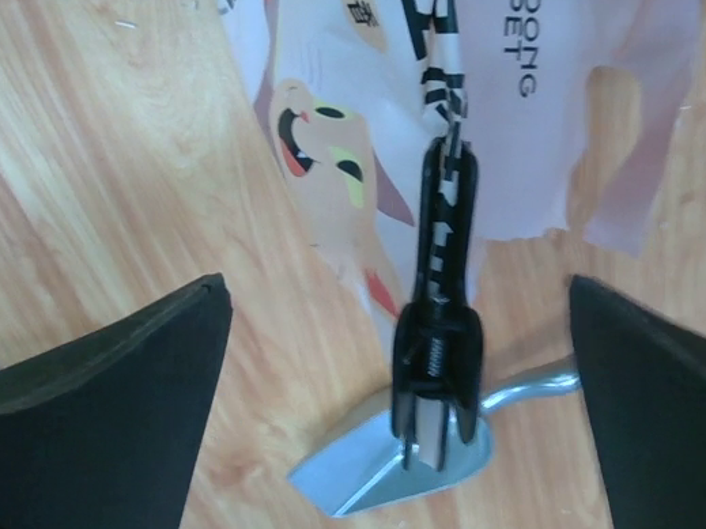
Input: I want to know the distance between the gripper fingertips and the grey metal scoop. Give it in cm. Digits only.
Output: 29.2
